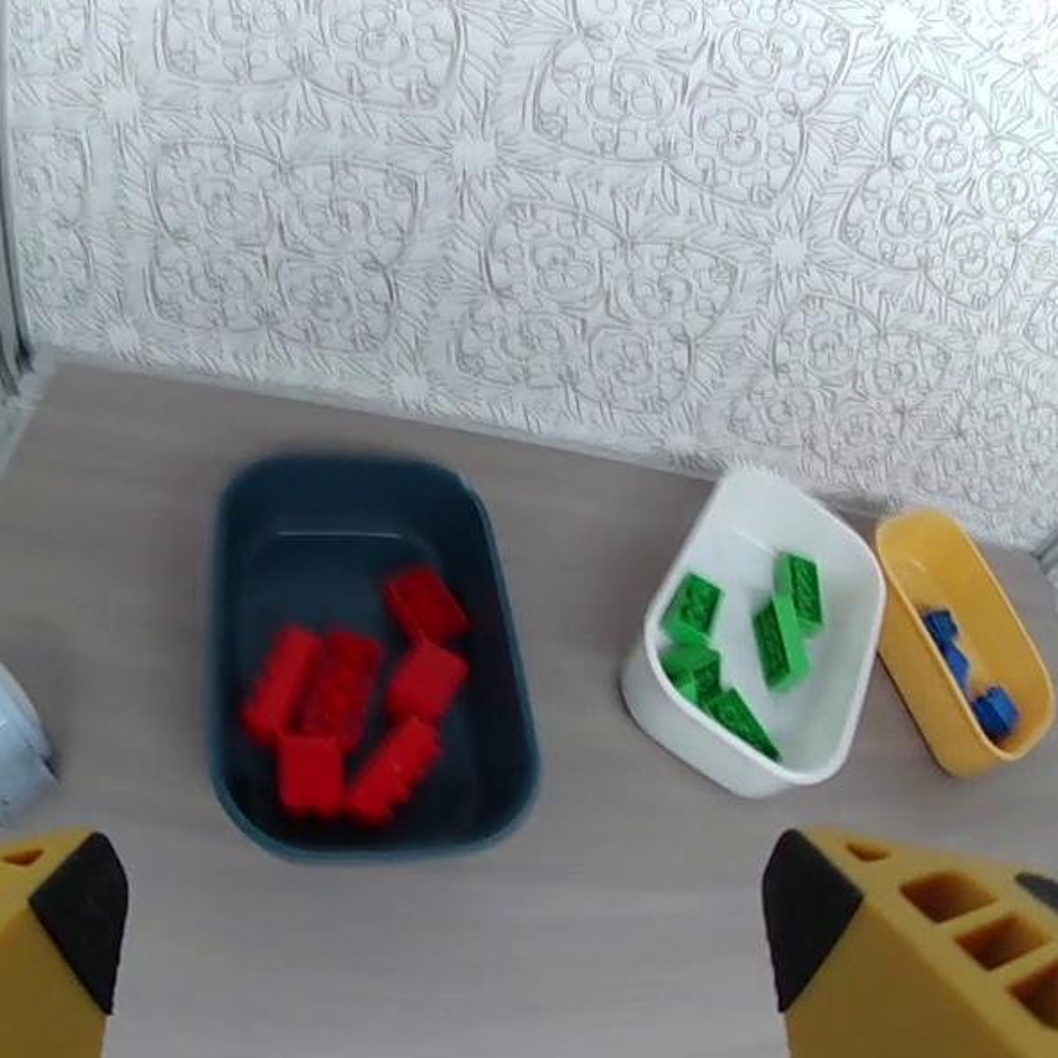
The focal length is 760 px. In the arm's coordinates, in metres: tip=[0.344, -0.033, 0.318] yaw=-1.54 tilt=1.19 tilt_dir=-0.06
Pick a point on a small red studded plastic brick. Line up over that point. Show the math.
Small red studded plastic brick: pixel (424, 604)
Where the gripper would land: (281, 1009)
Error right in the picture ≈ 0.068 m
Error up in the picture ≈ 0.245 m
Picture right, in the arm's axes = (cos(yaw), sin(yaw)) = (cos(-1.54), sin(-1.54)) = (0.031, -1.000)
Picture up, in the arm's axes = (-sin(yaw), cos(yaw)) = (1.000, 0.031)
Move = error right × picture right + error up × picture up = 0.068 × (0.031, -1.000) + 0.245 × (1.000, 0.031) = (0.247, -0.060) m
Goal = tip + move = (0.344, -0.033) + (0.247, -0.060) = (0.591, -0.093) m
Distance to move = √(0.247² + (-0.060)²) = 0.254 m
Lined up before the move (within 0.02 m)? 0.254 ≥ 0.02, so no
